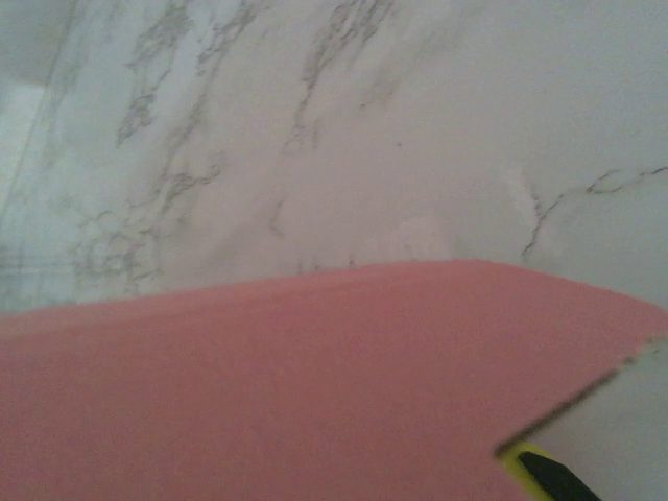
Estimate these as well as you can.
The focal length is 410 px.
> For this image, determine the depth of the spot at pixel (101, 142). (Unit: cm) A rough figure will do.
Approx. 32cm
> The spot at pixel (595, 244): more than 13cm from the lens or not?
No
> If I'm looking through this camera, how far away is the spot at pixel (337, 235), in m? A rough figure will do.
Approx. 0.15m
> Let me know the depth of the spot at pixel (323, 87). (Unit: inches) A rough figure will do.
Approx. 6in
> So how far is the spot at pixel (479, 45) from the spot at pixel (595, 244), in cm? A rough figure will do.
Approx. 6cm
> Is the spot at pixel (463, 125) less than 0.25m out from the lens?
Yes
